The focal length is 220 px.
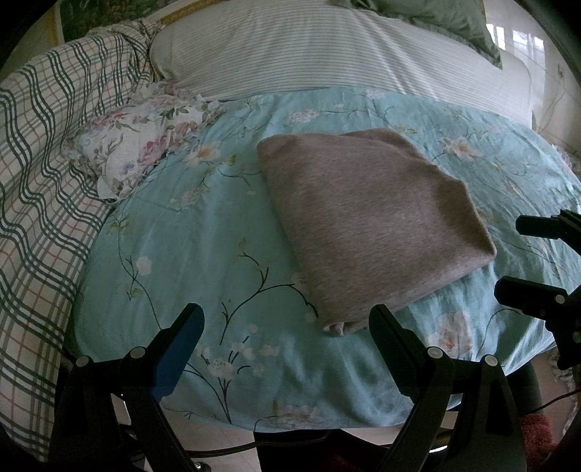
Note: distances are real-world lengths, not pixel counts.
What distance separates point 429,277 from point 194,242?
26.4 centimetres

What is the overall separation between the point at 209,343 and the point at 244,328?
1.48 inches

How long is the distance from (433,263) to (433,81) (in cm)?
65.8

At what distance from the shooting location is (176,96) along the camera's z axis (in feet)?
1.666

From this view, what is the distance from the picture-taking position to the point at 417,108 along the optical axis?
0.442 meters

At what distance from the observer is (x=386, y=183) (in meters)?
0.238

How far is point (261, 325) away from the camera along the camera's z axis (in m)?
0.192

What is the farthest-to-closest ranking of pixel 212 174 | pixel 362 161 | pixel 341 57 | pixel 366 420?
pixel 341 57 → pixel 212 174 → pixel 362 161 → pixel 366 420

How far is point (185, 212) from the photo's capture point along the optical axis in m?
0.311

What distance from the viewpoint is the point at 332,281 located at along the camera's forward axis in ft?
0.576

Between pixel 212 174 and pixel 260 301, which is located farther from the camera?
pixel 212 174

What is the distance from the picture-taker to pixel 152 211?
327 millimetres

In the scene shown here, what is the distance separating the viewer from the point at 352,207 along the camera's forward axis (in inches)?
8.64

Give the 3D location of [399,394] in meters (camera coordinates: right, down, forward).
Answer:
(0.097, 0.129, 0.144)

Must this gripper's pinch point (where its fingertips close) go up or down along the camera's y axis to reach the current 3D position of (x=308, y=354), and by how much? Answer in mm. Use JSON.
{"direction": "down", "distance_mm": 57}

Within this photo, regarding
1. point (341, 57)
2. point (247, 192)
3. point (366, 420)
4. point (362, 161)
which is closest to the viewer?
point (366, 420)

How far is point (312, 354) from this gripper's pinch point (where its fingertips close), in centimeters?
7.3

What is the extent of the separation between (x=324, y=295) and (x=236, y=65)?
64.2 centimetres

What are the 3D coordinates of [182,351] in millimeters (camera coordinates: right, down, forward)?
(-46, 47, 83)

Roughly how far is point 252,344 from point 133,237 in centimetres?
25.8

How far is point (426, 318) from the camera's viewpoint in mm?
169

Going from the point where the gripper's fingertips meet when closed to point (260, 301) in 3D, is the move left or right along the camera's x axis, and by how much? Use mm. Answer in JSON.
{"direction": "left", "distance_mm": 25}

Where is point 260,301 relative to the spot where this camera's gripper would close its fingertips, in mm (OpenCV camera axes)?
(-24, 20, 77)

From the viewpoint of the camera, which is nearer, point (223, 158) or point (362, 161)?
point (362, 161)

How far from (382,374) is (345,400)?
0.038 m

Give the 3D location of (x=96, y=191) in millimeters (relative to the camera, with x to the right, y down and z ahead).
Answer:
(-395, -110, 331)

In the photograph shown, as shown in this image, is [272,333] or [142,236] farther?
[142,236]
